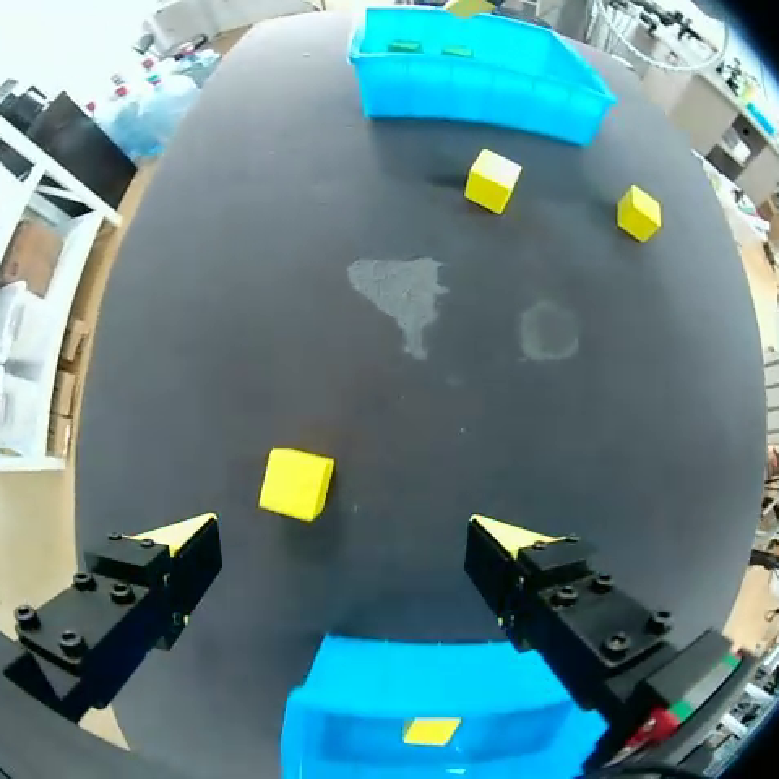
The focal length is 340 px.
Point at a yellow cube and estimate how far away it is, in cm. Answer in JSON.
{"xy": [296, 486], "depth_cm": 16.9}
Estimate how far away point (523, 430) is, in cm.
18.2
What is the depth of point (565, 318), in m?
0.19
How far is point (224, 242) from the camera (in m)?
0.23
